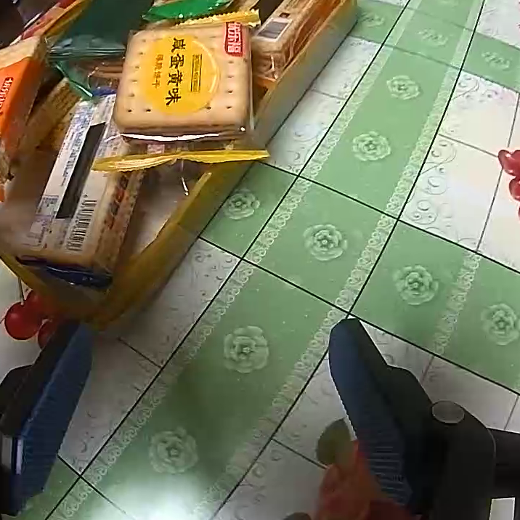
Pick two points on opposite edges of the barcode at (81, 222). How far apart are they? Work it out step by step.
Real size: about 2.6 cm
Opposite edges: (73, 250), (89, 200)
Size in the image = sqrt((89 - 73)^2 + (250 - 200)^2) = 52 px
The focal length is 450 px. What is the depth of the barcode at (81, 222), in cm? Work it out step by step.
Distance from the camera = focal length * real size / size in the image = 450 * 2.6 / 52 = 22.5 cm
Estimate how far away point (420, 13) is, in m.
0.298
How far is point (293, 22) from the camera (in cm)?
24.3
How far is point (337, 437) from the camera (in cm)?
16.3
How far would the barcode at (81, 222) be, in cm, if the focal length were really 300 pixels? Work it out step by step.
Distance from the camera = focal length * real size / size in the image = 300 * 2.6 / 52 = 15.0 cm
